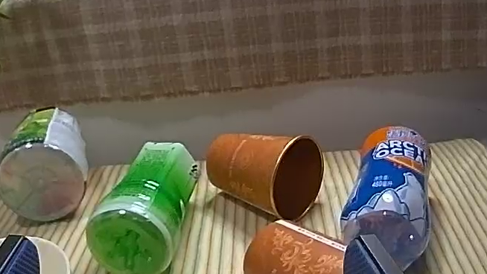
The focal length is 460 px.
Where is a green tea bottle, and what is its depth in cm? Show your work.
Pixel: (135, 225)
Endpoints: (106, 197), (182, 221)
Apparent size = √((182 - 106)² + (221 - 197)²) = 80 px
Real size ≈ 5.8 cm
Distance = focal length · real size / apparent size = 460 · 5.8 / 80 = 33.4 cm
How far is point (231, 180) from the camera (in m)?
0.39
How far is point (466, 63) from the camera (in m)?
0.46
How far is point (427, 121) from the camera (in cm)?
49.8
